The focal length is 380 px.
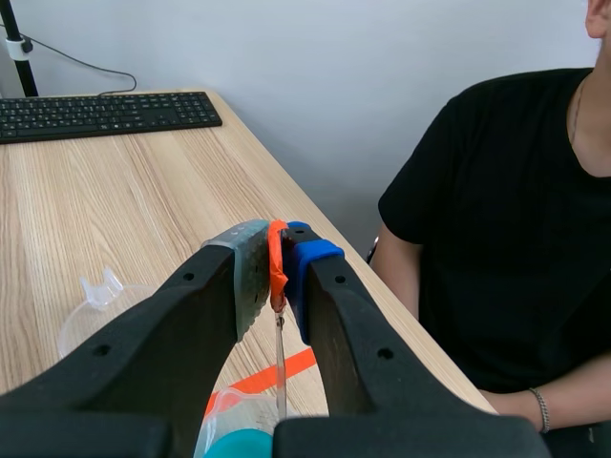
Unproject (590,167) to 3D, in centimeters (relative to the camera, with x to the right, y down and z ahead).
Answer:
(33.0, -7.1, 43.6)

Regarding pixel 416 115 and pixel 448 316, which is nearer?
pixel 448 316

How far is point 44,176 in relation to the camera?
1.772 feet

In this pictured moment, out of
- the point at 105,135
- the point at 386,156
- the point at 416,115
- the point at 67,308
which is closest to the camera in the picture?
the point at 67,308

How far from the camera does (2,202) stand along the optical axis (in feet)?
1.604

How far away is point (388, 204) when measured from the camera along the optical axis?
0.654 meters

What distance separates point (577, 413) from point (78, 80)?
1.181 metres

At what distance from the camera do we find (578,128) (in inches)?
17.23

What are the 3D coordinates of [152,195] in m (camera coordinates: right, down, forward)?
(-0.239, -0.048, 0.560)

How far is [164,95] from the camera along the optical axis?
74.9 cm

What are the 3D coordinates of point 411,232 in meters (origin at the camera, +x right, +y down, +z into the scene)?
(0.169, 0.009, 0.628)

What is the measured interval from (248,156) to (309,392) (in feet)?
1.440

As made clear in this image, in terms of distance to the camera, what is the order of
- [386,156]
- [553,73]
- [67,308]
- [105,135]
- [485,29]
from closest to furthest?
[67,308], [553,73], [105,135], [485,29], [386,156]

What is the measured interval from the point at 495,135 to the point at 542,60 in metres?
0.376

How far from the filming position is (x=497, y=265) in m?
0.533

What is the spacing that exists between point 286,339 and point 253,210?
0.738 ft

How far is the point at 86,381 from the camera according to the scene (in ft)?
0.183

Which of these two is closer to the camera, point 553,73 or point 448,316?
point 553,73

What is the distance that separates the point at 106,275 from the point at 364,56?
2.098ft

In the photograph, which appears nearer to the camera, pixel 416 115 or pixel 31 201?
pixel 31 201

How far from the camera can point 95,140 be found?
2.053 ft

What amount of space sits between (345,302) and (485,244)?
1.689 ft

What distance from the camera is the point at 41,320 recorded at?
0.388 metres
